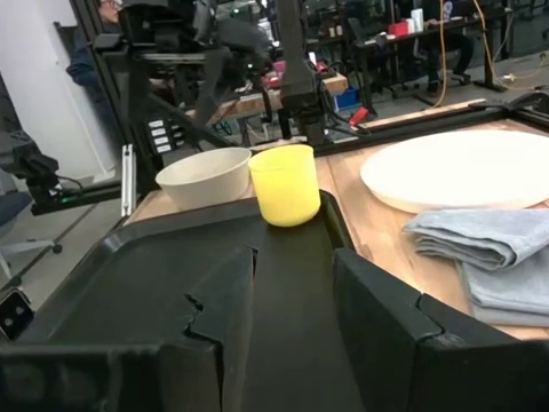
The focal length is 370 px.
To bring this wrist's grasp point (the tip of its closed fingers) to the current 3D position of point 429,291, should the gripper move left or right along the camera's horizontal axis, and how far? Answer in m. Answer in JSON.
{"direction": "right", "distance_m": 0.131}

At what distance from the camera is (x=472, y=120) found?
28.85 inches

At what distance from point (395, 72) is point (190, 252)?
4363 mm

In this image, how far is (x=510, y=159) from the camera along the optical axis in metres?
0.554

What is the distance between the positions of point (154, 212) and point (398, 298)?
0.647 meters

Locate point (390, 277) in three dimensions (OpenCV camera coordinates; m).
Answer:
(0.026, 0.016, 0.086)

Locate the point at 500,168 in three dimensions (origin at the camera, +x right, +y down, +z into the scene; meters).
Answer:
(0.320, -0.053, 0.534)

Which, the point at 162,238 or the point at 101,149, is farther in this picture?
the point at 101,149

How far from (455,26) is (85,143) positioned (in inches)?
151.81

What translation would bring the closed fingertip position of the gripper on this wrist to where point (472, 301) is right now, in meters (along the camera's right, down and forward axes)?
(0.152, 0.058, 0.195)

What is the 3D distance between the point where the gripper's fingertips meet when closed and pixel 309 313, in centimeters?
24.8

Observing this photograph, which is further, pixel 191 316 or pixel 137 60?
pixel 137 60

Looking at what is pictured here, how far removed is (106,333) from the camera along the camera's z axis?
376 millimetres

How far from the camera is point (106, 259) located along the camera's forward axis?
53.5cm

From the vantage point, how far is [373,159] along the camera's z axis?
64.5 centimetres

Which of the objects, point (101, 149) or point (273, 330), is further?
point (101, 149)

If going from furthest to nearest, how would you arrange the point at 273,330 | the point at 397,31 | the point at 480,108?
the point at 397,31 > the point at 480,108 > the point at 273,330

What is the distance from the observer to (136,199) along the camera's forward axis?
76.2cm

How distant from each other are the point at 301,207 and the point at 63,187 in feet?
2.105

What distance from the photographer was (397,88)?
14.817ft

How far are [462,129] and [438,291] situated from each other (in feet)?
1.635

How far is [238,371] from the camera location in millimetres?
77

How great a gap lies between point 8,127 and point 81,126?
3498mm

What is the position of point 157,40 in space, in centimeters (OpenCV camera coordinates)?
(-12.5, -17.6, 39.6)

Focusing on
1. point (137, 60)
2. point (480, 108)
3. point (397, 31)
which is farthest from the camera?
point (397, 31)

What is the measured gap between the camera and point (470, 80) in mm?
4025

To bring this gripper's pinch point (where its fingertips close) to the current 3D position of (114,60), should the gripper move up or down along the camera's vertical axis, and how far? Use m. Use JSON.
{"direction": "up", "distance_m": 0.176}
